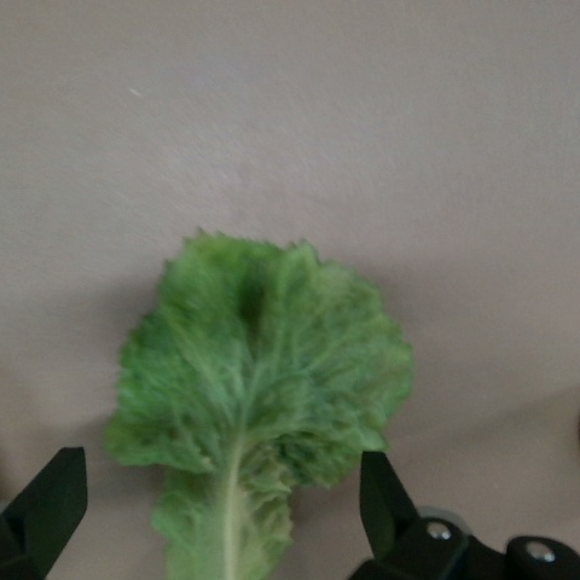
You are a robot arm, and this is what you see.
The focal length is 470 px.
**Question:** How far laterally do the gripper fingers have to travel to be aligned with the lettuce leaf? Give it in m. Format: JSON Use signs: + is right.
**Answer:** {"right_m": 0.011}

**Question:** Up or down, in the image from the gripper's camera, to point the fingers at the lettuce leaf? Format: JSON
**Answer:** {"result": "up"}

